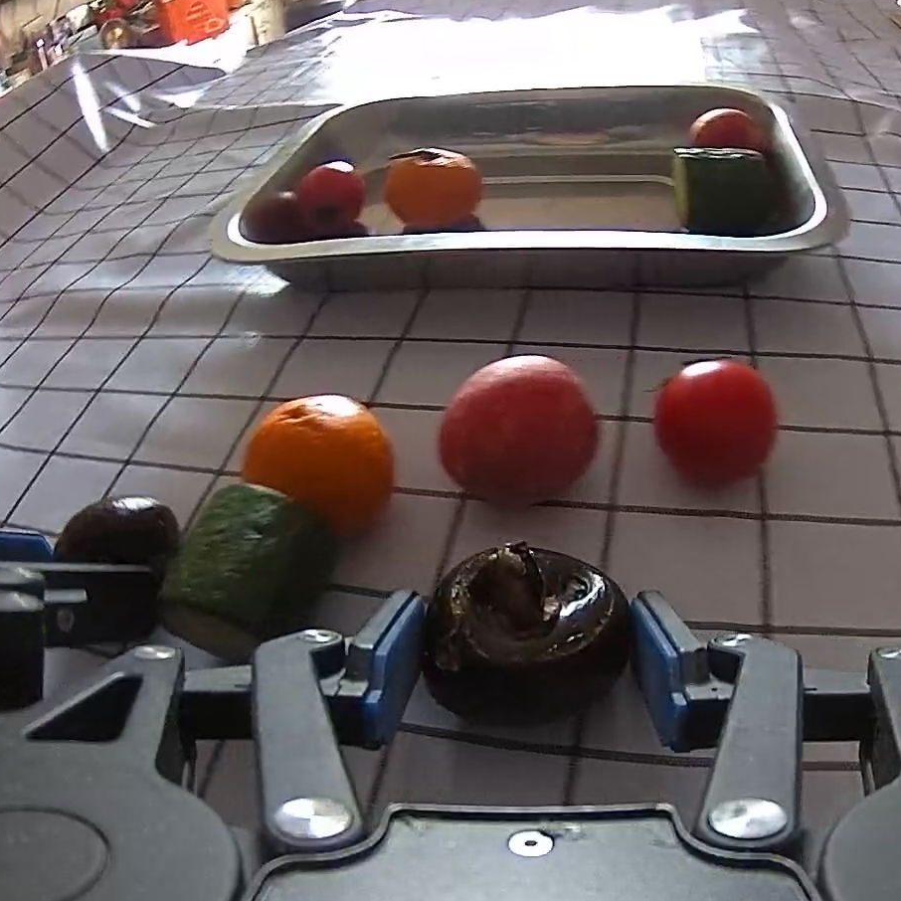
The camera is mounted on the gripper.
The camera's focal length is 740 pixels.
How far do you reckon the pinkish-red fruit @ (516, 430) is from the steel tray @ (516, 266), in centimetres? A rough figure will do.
10 centimetres

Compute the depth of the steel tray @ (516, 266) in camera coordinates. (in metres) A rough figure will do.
0.26 metres

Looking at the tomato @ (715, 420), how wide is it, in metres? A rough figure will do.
0.03 metres

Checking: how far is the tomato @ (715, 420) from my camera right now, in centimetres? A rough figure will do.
19 centimetres

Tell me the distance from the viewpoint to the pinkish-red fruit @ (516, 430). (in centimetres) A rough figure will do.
18 centimetres

